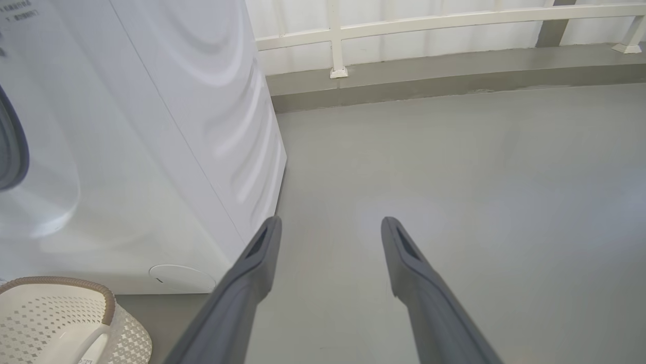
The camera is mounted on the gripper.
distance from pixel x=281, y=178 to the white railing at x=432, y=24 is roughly 69.0 centimetres
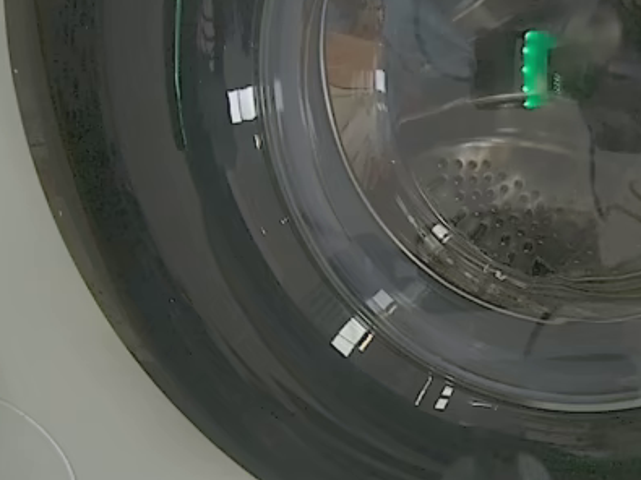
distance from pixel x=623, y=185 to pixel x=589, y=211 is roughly 2.1 centimetres
